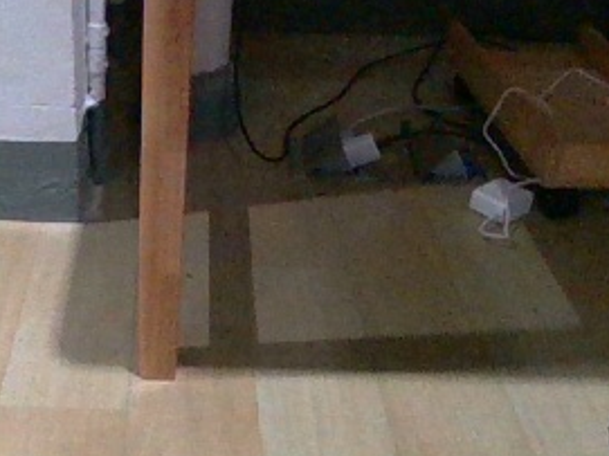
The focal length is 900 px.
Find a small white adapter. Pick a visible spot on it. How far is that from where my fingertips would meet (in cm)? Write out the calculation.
Where the fingertips would meet: at (255, 406), depth ≈ 10.2 cm
Small white adapter: at (500, 198), depth ≈ 111.2 cm
Ahead = object depth - fingertip depth = 111.2 - 10.2 = 101.0 cm
Right of the fingertips ≈ 39.3 cm
Down from the fingertips ≈ -4.4 cm
Distance = sqrt(ahead^2 + right^2 + down^2) = sqrt(101.0^2 + 39.3^2 + (-4.4)^2) = 108.5 cm
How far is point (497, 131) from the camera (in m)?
1.244
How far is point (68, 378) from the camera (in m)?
0.875
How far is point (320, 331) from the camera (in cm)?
94.6
